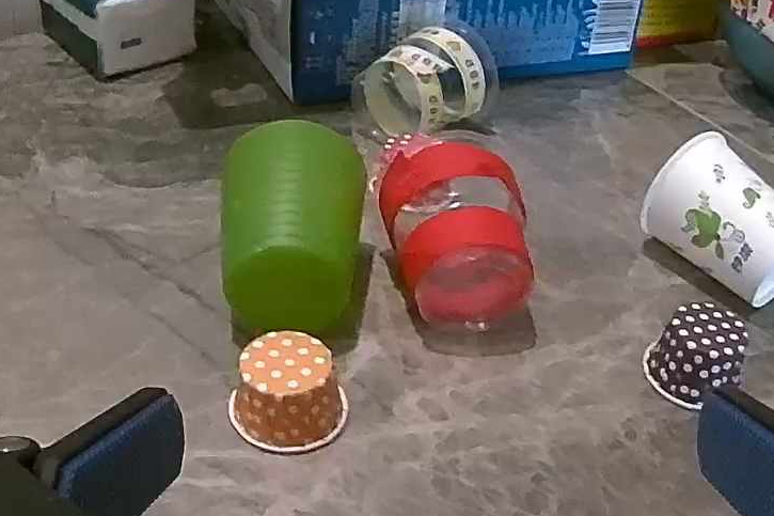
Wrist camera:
Who's closer to the camera, the green cup at [293, 181] or the orange dotted cup at [287, 402]? -> orange dotted cup
In this image, is the orange dotted cup at [287, 402] narrower than 3in? -> yes
If I'm looking through this camera, how far away is the white printed paper cup at [708, 204]? I need it in inches. Number only. -> 15.5
